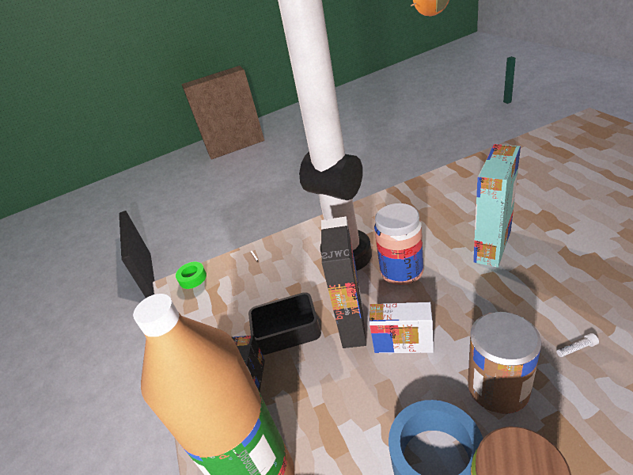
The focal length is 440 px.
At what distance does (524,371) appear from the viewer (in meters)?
0.479

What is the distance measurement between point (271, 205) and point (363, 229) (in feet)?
6.158

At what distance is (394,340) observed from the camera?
612mm

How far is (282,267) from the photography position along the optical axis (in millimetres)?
821

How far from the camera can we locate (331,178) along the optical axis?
0.656 metres

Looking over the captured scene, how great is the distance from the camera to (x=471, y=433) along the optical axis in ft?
1.573

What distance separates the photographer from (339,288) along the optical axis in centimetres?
57.4

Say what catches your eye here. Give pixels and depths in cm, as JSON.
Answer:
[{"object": "bottle", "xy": [206, 394], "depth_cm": 35.7}, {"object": "box", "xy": [401, 328], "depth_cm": 59.4}, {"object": "bolt", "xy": [579, 344], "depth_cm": 57.5}]

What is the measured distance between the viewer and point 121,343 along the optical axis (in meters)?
2.040

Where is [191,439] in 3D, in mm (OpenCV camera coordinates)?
(-109, 177, 383)

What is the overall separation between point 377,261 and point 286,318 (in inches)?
7.66

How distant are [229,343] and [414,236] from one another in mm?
368

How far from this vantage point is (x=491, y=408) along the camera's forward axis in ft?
1.748

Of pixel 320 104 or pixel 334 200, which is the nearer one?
pixel 320 104

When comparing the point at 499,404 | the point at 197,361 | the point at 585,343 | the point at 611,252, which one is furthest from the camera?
the point at 611,252

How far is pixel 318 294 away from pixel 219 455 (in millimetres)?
372

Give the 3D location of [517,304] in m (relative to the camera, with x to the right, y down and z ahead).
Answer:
(0.301, 0.100, 0.657)

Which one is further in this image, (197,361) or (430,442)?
(430,442)
